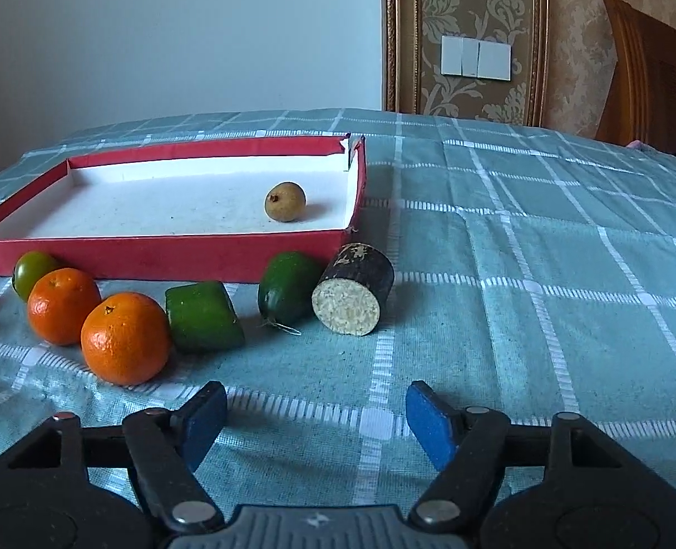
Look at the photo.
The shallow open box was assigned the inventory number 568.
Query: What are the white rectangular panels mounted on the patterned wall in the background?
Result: They look like wall switches.
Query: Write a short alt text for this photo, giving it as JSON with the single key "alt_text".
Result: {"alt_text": "A robot gripper facing fruit and cut vegetables beside a shallow open box on a cloth-covered surface"}
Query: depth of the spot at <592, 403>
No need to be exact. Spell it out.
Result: sixteen centimetres
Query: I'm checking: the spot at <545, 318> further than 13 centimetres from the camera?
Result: yes
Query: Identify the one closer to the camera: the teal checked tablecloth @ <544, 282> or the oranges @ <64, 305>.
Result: the oranges
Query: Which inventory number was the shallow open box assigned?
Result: The shallow open box was assigned inventory number 568.
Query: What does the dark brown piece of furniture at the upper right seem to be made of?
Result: It seems to be made of wood.
